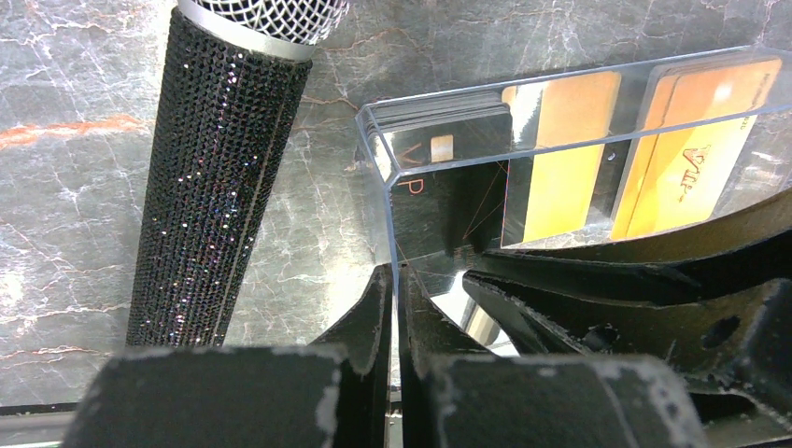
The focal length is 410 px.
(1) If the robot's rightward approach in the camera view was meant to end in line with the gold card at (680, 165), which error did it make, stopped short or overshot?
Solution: stopped short
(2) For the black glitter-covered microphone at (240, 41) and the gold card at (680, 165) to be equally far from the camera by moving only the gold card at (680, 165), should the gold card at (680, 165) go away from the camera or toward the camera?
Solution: toward the camera
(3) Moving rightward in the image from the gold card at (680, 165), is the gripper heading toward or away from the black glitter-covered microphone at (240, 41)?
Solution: away from
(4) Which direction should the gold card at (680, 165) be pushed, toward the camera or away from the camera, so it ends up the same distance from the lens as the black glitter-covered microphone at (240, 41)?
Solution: toward the camera
